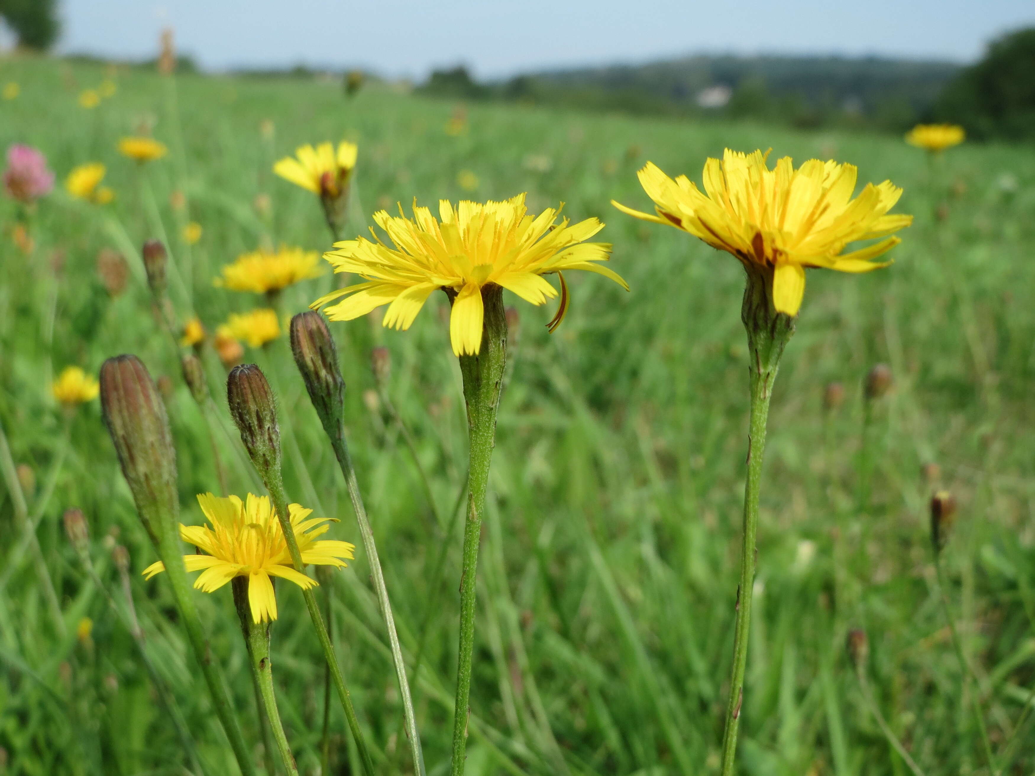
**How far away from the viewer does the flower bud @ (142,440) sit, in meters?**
0.084 m

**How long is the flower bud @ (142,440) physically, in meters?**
0.016 m

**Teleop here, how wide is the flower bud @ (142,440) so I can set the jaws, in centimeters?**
0.5 cm

